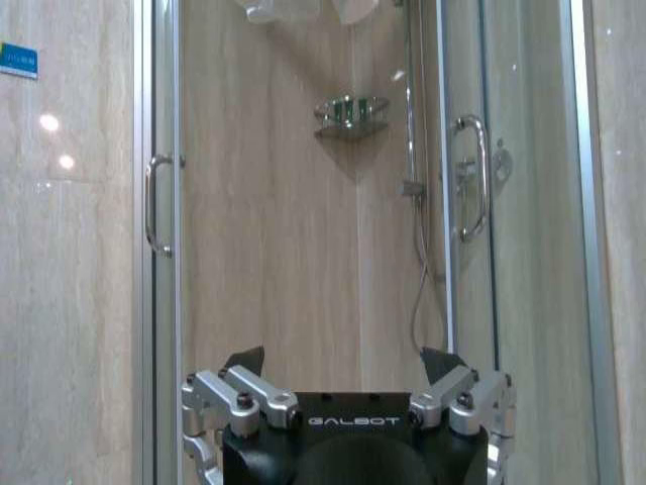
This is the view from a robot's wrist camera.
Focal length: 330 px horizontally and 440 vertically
closest between the point at (230,188) and the point at (340,324) - the point at (230,188)
distance from the point at (230,188) to the point at (340,324) - 594 millimeters
camera range to the point at (470,143) - 938 millimeters
nearer the camera, the point at (101,92) or the point at (384,250) - the point at (101,92)
camera depth of the point at (52,389) - 879 millimeters
measured distance the point at (384,250) to the point at (52,389) - 1095 millimeters
the point at (133,112) depth estimate - 1015 millimeters
